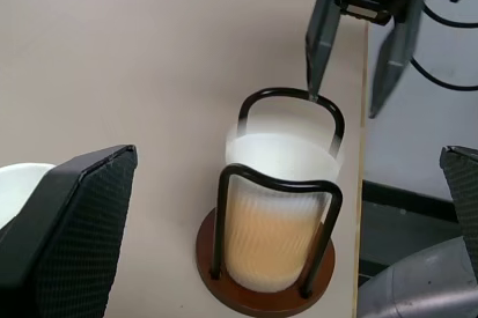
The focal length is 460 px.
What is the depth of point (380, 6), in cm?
26.3
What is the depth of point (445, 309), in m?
0.471
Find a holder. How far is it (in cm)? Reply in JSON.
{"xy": [282, 303], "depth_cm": 30.2}
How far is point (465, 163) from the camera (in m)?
0.093
